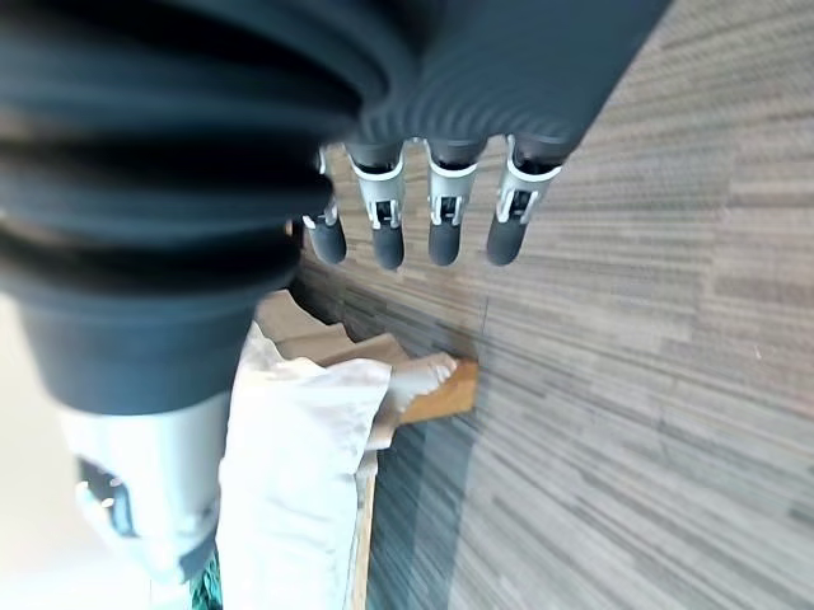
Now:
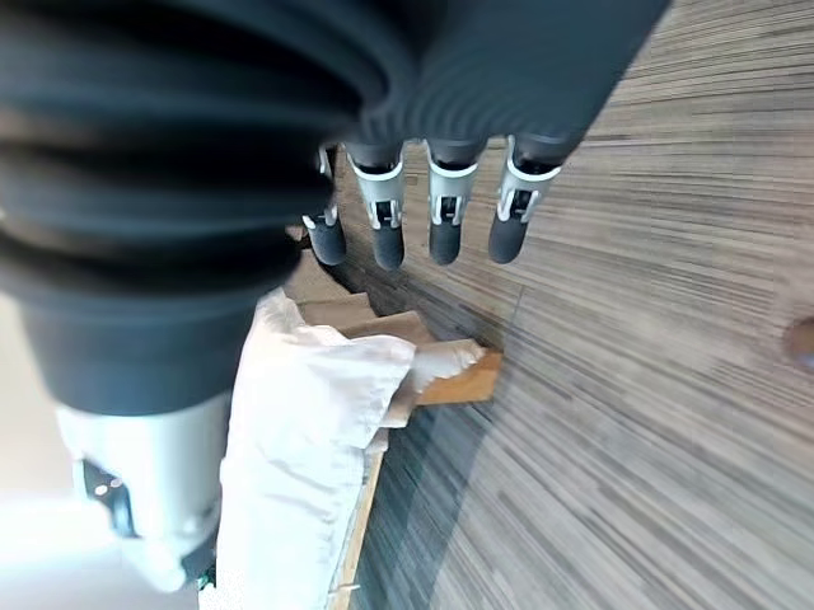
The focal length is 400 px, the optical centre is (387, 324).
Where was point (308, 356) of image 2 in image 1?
[289, 389]
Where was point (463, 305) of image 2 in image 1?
[437, 322]
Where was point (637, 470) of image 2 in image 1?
[612, 454]
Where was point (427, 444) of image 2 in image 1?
[421, 462]
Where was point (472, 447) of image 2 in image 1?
[464, 459]
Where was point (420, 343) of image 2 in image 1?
[395, 363]
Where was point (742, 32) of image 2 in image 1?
hidden
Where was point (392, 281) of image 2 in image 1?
[369, 309]
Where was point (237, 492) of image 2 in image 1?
[236, 534]
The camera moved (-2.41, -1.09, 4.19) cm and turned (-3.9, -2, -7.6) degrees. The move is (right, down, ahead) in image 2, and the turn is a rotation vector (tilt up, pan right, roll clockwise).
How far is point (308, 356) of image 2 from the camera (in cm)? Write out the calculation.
Match in image 1: (289, 389)
Lens distortion: small
With the camera's turn undone = (289, 389) rotated by (3.9, 2, 7.6) degrees = (299, 349)
Parallax in x = 299 - 308 = -9 px, too small to triangulate
Depth by eye ≈ 67.7 cm
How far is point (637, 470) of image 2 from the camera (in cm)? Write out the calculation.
Match in image 1: (612, 454)
Lens distortion: small
With the camera's turn undone = (612, 454) rotated by (3.9, 2, 7.6) degrees = (608, 456)
Parallax in x = 608 - 637 = -29 px
Pixels from centre = 608 - 387 = 221 px
Depth = (focal length · move right - pixels from centre · move ahead) / parallax = (400 · (-2.41) - 221 · 4.19) / (-29) = (-964 - 925.99) / (-29) = -1889.99 / (-29) = 65.2 cm
